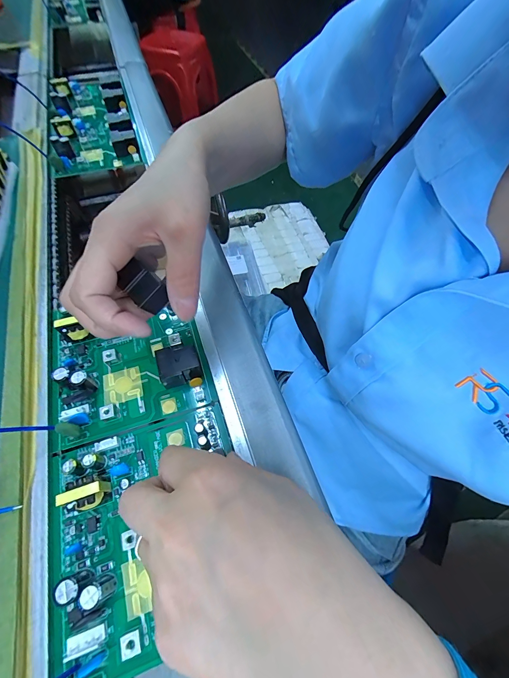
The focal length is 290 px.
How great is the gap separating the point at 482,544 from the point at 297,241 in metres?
0.893

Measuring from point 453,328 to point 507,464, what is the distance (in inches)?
2.94

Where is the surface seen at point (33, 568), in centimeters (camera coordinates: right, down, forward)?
(-13.1, 13.6, 17.2)

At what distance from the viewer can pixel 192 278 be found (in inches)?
7.03

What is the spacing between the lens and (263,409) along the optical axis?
8.61 inches

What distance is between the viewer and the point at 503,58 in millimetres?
116

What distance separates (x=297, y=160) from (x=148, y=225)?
0.202 meters

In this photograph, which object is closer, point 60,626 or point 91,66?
point 60,626

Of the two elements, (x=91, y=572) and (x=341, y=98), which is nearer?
(x=91, y=572)

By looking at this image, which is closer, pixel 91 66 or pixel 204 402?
pixel 204 402

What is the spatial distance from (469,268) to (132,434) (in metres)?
0.238

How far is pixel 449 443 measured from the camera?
174 millimetres

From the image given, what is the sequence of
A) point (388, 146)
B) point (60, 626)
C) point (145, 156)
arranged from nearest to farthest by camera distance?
1. point (60, 626)
2. point (388, 146)
3. point (145, 156)

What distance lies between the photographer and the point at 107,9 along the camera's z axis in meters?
0.768

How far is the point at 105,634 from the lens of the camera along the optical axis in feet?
0.533

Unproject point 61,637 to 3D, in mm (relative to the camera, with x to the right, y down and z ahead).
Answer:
(-107, 165, 160)

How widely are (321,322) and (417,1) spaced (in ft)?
0.646

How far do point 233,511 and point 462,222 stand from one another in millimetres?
172

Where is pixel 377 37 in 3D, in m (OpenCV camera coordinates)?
(0.072, -0.177, 0.169)

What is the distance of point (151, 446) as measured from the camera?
21.4cm

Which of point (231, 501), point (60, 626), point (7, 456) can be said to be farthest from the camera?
point (7, 456)

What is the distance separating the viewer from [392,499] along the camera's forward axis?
12.62 inches

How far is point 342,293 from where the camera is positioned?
0.761ft
